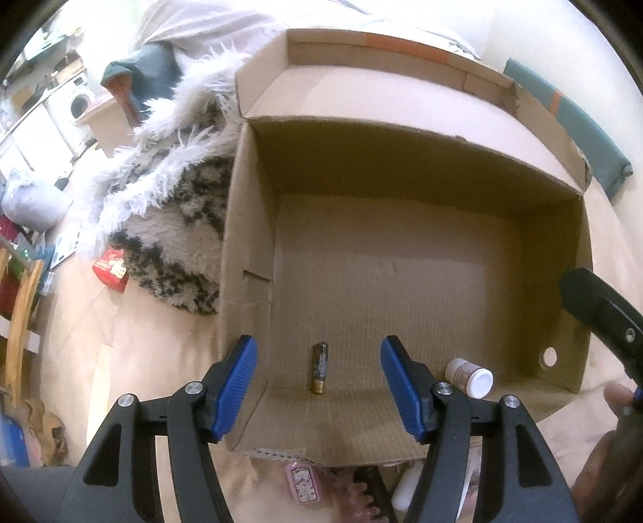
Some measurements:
Query: need distance the spot at 209,301 to the spot at 201,176
In centimeters, please. Digits only.
Result: 11.5
Query: Who's closer to the camera, the spot at 260,419 or the spot at 241,66?
Result: spot at 241,66
Query: Depth of the spot at 185,93 from the viewer, in centimeters? Digits only.
Result: 15.0
Query: What distance separates the spot at 373,256 from the camera, in centimeters? Digits only.
Result: 21.1
Query: Less than 9.1 centimeters between the lens and the spot at 201,176? Reply YES or NO.
Result: NO
Query: Give me the depth of the spot at 460,233. In centimeters, please. Digits only.
Result: 21.3
Query: What's the distance from my viewpoint to the spot at 209,301, in centimeters? Digits only.
Result: 21.8
